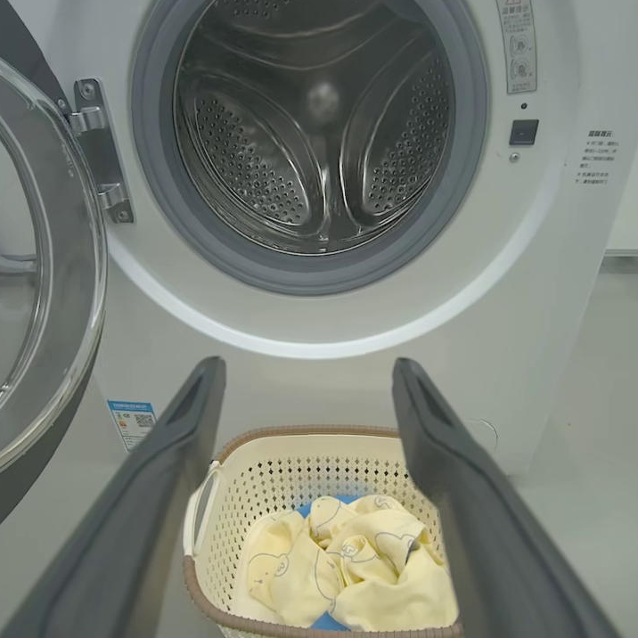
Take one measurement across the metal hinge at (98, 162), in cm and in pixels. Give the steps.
True span ≈ 13.6 cm
Edges: (78, 80), (113, 221)
Span in pixels = √((113 − 78)² + (221 − 80)²) = 145 px
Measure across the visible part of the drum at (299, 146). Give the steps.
True span ≈ 33.0 cm
Edges: (135, 146), (483, 146)
Span in pixels = 483 − 135 = 348 px
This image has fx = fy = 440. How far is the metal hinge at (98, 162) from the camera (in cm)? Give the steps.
Depth = focal length × true span / span in pixels = 440 × 13.6 / 145 = 41.3 cm
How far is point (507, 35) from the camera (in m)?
0.352
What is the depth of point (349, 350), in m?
0.523
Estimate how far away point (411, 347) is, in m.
0.499
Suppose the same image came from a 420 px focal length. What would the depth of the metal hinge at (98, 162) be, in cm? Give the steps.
Depth = focal length × true span / span in pixels = 420 × 13.6 / 145 = 39.4 cm
